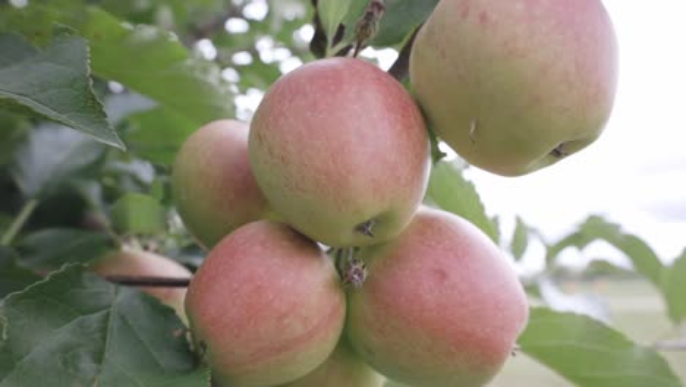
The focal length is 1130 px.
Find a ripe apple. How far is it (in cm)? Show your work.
Position in the image: (340, 151)
Edge pixels: (296, 69), (387, 238)
Apparent size = sqrt((387 - 296)^2 + (238 - 69)^2) = 192 px
Physical size ≈ 6.9 cm
Distance from the camera = focal length * physical size / apparent size = 1130 * 6.9 / 192 = 40.6 cm
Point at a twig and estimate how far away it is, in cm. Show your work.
Position in the image: (148, 280)
Edge pixels: (104, 277), (189, 282)
Apparent size = sqrt((189 - 104)^2 + (282 - 277)^2) = 85 px
Physical size ≈ 3.6 cm
Distance from the camera = focal length * physical size / apparent size = 1130 * 3.6 / 85 = 47.9 cm
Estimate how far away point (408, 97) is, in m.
0.422
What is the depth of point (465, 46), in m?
0.403
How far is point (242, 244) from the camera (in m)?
0.422
